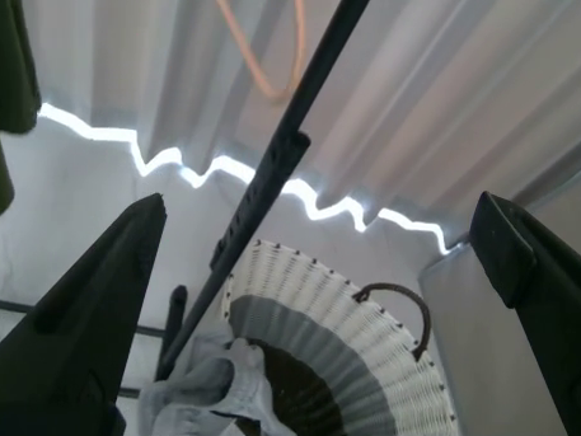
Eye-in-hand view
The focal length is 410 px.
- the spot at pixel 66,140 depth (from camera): 119.6 cm
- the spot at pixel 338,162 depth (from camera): 132.9 cm
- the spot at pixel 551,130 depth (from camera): 123.8 cm
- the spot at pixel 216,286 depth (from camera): 64.0 cm
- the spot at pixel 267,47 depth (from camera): 103.1 cm
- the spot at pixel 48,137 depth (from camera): 117.4 cm
